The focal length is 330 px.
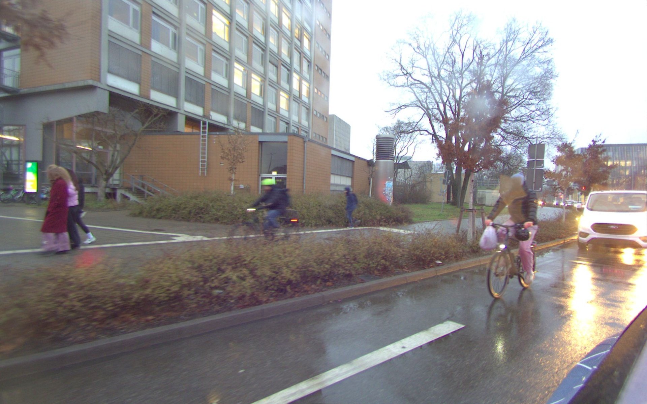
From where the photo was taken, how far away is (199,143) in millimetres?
23373

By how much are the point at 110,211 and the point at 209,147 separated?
7723mm

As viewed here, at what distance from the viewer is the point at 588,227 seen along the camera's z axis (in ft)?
35.6

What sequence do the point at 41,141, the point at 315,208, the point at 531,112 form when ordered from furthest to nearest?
the point at 531,112
the point at 41,141
the point at 315,208

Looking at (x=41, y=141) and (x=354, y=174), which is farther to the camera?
(x=354, y=174)

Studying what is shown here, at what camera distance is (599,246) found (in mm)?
11813

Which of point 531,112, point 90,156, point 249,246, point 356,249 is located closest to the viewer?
point 249,246

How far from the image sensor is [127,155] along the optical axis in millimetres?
25292

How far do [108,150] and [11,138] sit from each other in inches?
538

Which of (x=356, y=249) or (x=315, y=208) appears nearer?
(x=356, y=249)

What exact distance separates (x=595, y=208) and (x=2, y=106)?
3689 centimetres

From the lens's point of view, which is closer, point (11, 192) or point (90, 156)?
point (90, 156)

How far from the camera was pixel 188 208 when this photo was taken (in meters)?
14.7

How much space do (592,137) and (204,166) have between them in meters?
29.5

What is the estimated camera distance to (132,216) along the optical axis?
1562 centimetres

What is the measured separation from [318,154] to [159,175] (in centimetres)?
1170

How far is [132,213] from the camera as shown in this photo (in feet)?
51.9

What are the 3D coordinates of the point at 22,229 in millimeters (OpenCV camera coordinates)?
(-8699, 875, 9804)

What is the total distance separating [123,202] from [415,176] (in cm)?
3647

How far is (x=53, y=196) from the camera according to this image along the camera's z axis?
6.62 metres

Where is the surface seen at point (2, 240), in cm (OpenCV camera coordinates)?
(-756, 97, 800)

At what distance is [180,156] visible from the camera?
943 inches

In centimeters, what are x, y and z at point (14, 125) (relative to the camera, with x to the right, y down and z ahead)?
(-2247, -519, 2467)
